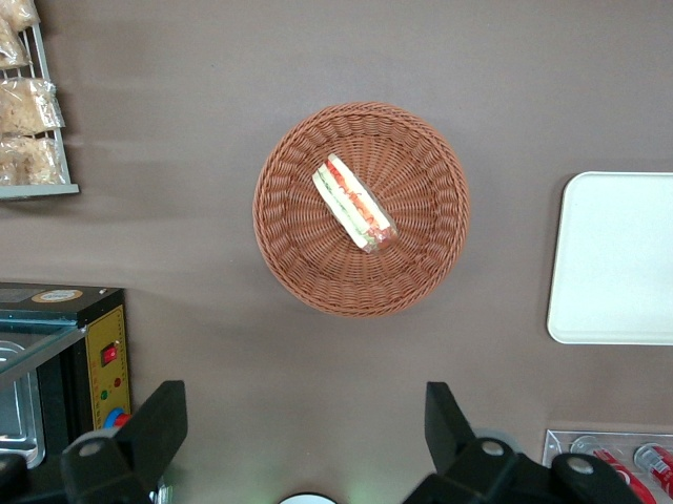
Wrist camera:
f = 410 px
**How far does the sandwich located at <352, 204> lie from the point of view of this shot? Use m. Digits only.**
0.51

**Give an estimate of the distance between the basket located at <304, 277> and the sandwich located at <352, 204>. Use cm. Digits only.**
15

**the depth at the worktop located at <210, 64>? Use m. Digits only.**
0.57

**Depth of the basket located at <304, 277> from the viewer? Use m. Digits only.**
0.60

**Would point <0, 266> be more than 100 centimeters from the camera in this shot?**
no

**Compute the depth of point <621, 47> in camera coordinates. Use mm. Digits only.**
556

